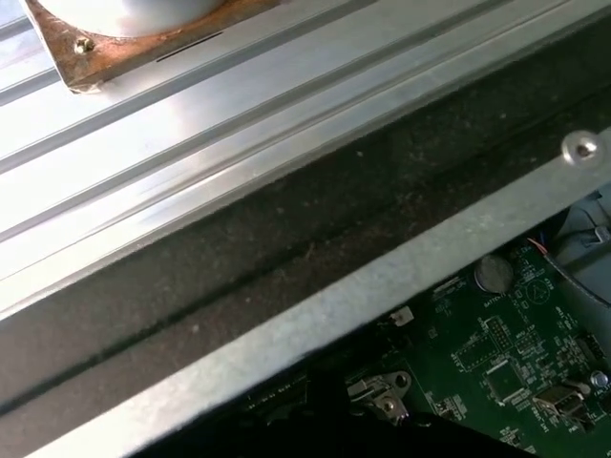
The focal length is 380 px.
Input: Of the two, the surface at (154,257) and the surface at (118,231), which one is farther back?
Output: The surface at (118,231) is deeper.
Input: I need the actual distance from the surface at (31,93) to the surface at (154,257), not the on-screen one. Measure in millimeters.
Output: My estimate is 255 mm.
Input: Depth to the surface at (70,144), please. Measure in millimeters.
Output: It's roughly 221 mm from the lens.
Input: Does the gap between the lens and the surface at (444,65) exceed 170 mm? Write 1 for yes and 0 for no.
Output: 1
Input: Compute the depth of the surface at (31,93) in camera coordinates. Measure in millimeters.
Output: 226 mm, roughly.
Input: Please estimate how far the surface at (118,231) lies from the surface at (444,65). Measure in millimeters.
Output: Roughly 223 mm.
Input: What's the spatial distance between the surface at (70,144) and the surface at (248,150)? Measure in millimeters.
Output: ~106 mm
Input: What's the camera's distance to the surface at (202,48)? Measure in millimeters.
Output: 233 mm.
